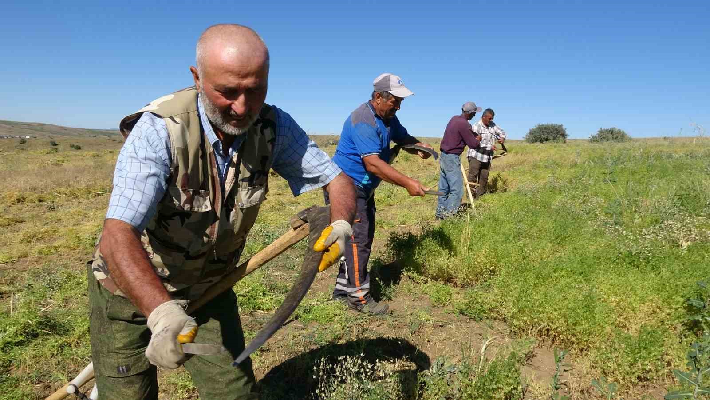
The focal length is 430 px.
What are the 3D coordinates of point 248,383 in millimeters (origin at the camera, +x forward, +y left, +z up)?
(2100, 527, -904)

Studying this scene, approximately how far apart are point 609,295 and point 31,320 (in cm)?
509

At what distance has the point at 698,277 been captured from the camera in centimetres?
363

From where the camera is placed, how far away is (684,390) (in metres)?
2.61

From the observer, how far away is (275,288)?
4.86 meters

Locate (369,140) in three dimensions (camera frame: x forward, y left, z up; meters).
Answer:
(4.06, -0.14, 0.57)

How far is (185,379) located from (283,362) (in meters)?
0.73

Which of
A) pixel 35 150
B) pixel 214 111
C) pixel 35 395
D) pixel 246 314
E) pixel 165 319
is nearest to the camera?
pixel 165 319

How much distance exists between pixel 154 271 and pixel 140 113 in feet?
2.23

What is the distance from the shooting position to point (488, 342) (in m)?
3.16

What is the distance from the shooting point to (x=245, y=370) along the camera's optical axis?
6.88ft

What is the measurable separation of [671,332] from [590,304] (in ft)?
1.99

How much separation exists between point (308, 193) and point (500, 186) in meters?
4.90

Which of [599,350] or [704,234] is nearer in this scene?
[599,350]

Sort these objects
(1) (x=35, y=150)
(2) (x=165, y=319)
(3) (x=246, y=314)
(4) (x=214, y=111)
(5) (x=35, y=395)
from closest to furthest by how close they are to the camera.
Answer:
1. (2) (x=165, y=319)
2. (4) (x=214, y=111)
3. (5) (x=35, y=395)
4. (3) (x=246, y=314)
5. (1) (x=35, y=150)

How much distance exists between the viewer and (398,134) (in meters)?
4.71

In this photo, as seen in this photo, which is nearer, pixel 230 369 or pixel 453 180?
pixel 230 369

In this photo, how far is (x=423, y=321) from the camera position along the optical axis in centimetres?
404

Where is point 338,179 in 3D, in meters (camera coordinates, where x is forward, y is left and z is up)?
(2.33, 0.09, 0.11)

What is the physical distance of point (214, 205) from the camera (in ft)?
6.36

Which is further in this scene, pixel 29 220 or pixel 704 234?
pixel 29 220

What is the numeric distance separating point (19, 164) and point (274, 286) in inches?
683

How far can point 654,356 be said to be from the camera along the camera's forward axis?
3.02 m
